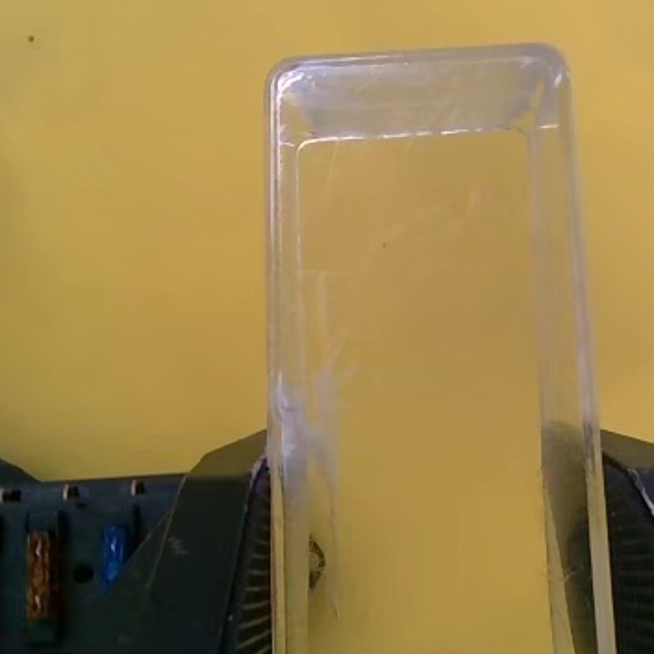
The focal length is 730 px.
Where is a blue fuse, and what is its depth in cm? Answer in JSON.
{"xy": [115, 540], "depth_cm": 16.8}
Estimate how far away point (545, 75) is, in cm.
9.5
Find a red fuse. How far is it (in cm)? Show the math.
Position in the image: (41, 540)
Opposite edges: (42, 530), (42, 619)
Apparent size = 619 - 530 = 89 px
Physical size ≈ 2.0 cm
Depth = focal length * physical size / apparent size = 730 * 2.0 / 89 = 16.4 cm
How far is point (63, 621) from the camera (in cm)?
16.7
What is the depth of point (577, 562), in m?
0.081
